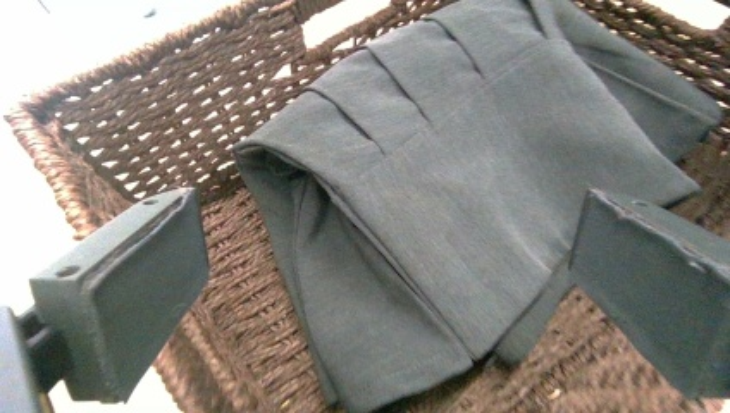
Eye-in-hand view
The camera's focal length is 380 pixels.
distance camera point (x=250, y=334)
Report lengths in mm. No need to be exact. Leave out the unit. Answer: 233
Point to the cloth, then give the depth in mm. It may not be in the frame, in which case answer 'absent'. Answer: (x=448, y=198), 221 mm
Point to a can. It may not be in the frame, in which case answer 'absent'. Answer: absent
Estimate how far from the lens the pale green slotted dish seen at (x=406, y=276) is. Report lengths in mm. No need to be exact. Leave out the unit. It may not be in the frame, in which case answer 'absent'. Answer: absent
